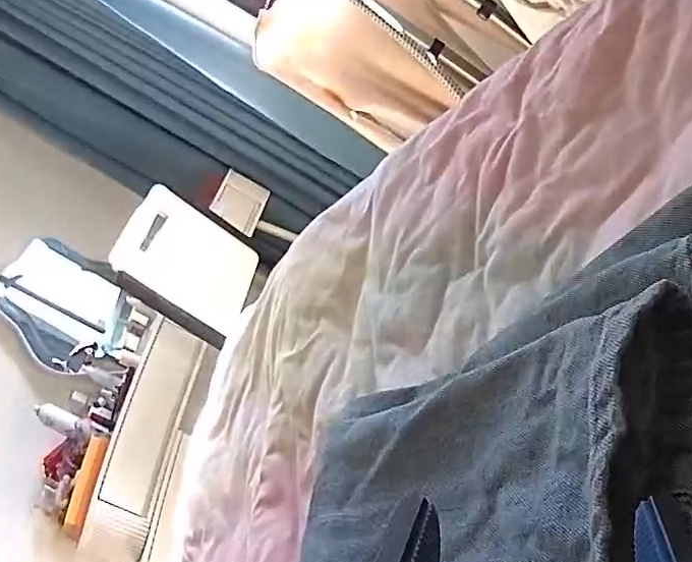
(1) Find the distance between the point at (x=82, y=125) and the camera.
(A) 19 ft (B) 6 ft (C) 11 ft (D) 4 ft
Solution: (B)
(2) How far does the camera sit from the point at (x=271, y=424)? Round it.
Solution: 2 ft
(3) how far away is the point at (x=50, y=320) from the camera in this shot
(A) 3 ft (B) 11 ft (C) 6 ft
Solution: (C)
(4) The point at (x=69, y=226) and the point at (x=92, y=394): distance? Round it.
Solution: 2 ft
